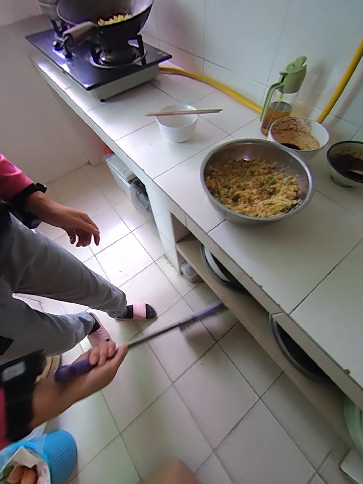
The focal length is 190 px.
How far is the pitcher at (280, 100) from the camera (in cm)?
57.8
